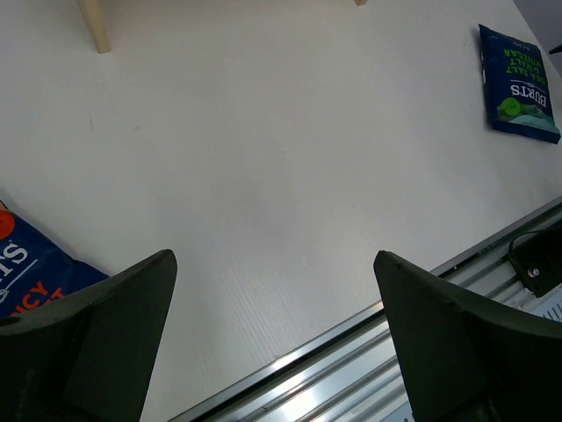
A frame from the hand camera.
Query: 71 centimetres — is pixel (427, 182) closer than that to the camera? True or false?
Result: true
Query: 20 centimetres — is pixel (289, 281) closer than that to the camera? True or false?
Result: false
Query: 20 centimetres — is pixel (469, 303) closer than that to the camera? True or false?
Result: true
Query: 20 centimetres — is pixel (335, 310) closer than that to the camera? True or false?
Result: false
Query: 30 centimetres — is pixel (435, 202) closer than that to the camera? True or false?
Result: false
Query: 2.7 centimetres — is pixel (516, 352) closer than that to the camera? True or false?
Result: false
